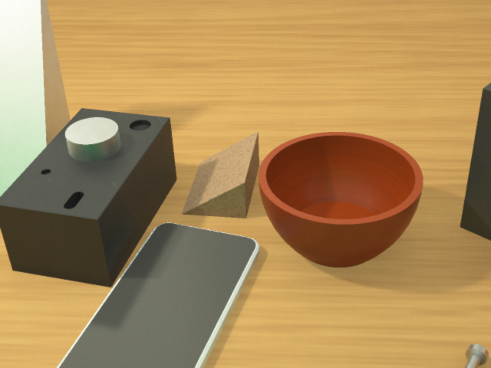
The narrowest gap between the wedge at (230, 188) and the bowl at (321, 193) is 1.7 cm.
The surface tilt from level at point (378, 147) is 87 deg.
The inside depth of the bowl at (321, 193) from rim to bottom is 4.4 cm.
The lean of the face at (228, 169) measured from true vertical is 56 deg.
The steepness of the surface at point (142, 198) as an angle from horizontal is 90 deg.
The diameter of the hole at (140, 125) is 1.5 cm.
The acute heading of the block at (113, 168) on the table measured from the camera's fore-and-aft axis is 17 deg.
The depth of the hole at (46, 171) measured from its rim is 0.3 cm.
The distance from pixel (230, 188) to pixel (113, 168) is 8.1 cm.
